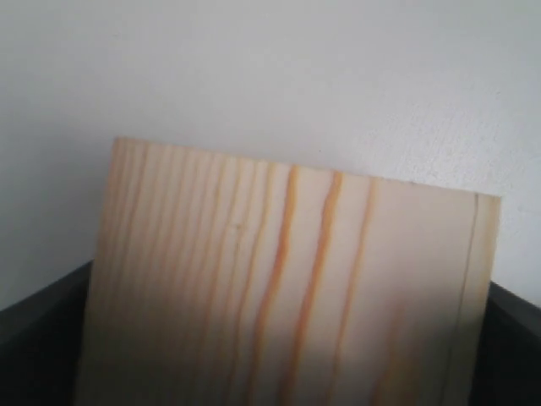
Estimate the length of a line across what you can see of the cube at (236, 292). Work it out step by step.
Real size: about 7.7 cm
Edge pixels: (92, 270), (479, 330)
Size in pixels = sqrt((479 - 92)^2 + (330 - 270)^2) = 392 px
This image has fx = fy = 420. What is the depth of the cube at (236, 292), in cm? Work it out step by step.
Distance = focal length * real size / size in pixels = 420 * 7.7 / 392 = 8.2 cm
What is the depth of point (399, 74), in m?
0.163
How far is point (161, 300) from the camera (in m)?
0.081
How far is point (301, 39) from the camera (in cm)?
16.2
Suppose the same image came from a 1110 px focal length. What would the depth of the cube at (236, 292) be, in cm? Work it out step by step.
Distance = focal length * real size / size in pixels = 1110 * 7.7 / 392 = 21.8 cm
